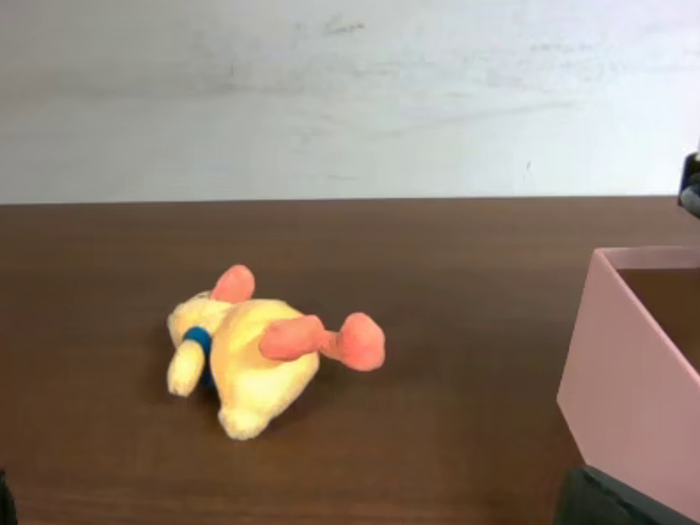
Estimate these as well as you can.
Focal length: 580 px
Q: Is the plush duck at x=248, y=342 found on the right side of the jaws from the camera's view?
A: no
Q: Measured only along the gripper's pointing direction, how far away from the fingertips is the plush duck at x=248, y=342 (cm)?
A: 20.4
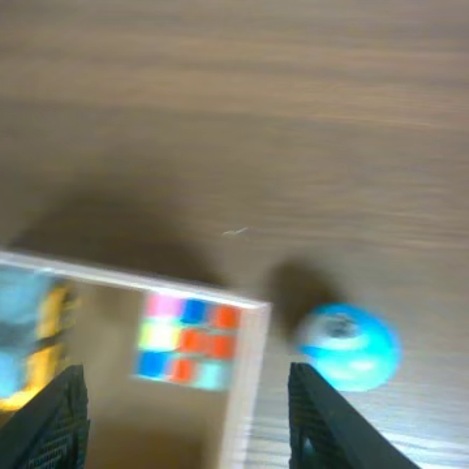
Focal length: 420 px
Q: Is the blue ball at x=349, y=343 found on the right side of the jaws from the camera's view?
A: yes
Q: Measured only along the gripper's pointing direction, how far away from the fingertips is the blue ball at x=349, y=343 (cm)?
A: 14.5
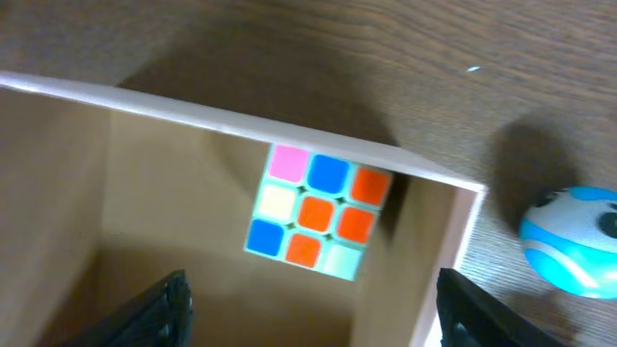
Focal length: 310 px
Q: Is the blue ball at x=569, y=226 found on the right side of the jaws from the camera's view?
A: yes
Q: Measured only along the gripper's pointing direction, how far away from the fingertips is the colour cube at x=322, y=193 (cm)?
A: 5.5
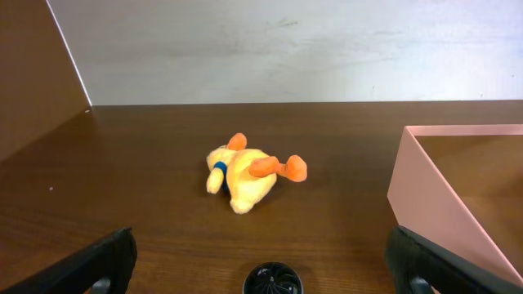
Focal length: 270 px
Q: Is the plush duck at x=243, y=168 found on the right side of the jaws from the camera's view?
A: no
Q: Measured only along the gripper's pointing direction, how far away from the fingertips is the plush duck at x=243, y=168 (cm)?
A: 20.4
